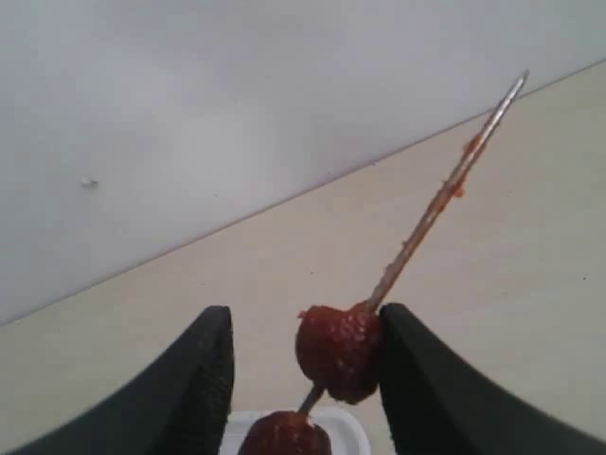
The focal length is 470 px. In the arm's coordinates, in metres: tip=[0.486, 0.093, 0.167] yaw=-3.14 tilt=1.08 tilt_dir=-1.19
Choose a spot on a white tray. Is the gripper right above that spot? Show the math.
White tray: at (346, 431)
Spot straight below the gripper: (307, 340)
Offset right in the picture ≈ -0.094 m (as if seen from straight overhead; perspective puts the point's pixel right of the landing spot)
Offset up in the picture ≈ 0.014 m (as if seen from straight overhead; perspective puts the point's pixel below the landing spot)
Picture right, in the arm's axes = (cos(yaw), sin(yaw)) = (cos(-3.14), sin(-3.14)) = (-1.000, -0.002)
Picture up, in the arm's axes = (-sin(yaw), cos(yaw)) = (0.002, -1.000)
Move = offset right · picture right + offset up · picture up = -0.094 · (-1.000, -0.002) + 0.014 · (0.002, -1.000) = (0.094, -0.014) m
Goal = tip + move = (0.486, 0.093) + (0.094, -0.014) = (0.580, 0.079) m
Length of the move = √(0.094² + (-0.014)²) = 0.095 m
Lined up (within 0.02 m)? 0.095 ≥ 0.02, so no
